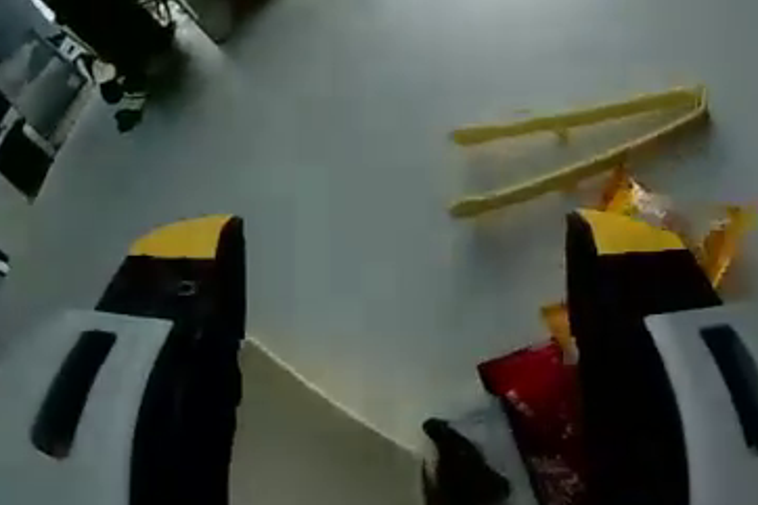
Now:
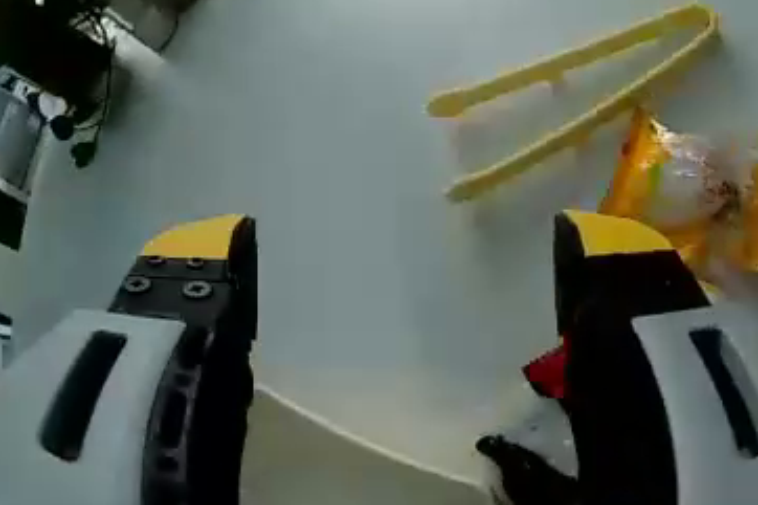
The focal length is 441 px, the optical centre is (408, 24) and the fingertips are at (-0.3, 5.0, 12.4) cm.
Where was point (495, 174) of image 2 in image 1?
[494, 201]
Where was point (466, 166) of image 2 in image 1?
[471, 190]
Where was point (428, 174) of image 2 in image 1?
[435, 192]
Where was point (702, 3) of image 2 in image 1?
[700, 85]
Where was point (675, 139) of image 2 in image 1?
[645, 197]
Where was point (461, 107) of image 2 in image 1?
[477, 141]
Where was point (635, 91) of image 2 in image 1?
[626, 150]
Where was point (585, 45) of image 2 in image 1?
[593, 107]
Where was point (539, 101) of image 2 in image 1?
[543, 147]
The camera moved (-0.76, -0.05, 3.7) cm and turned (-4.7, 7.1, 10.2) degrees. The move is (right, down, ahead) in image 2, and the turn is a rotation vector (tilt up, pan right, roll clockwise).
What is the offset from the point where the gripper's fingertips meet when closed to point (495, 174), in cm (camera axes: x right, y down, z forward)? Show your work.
Match in image 1: (494, 201)
Lens distortion: too large to triangulate
Depth by eye ≈ 17.4 cm
Right of the camera ≈ 3.6 cm
Down from the camera ≈ 6.3 cm
From the fingertips = (right, down, depth) - fingertips = (3.6, 6.3, 17.4) - (-0.3, 5.0, 12.4) = (3.9, 1.3, 5.0) cm
Between the fingers? no
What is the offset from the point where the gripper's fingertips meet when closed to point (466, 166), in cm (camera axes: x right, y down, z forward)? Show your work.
Match in image 1: (471, 190)
Lens distortion: too large to triangulate
Depth by eye ≈ 19.9 cm
Right of the camera ≈ 2.7 cm
Down from the camera ≈ 6.7 cm
From the fingertips = (right, down, depth) - fingertips = (2.7, 6.7, 19.9) - (-0.3, 5.0, 12.4) = (3.0, 1.7, 7.5) cm
Between the fingers? no
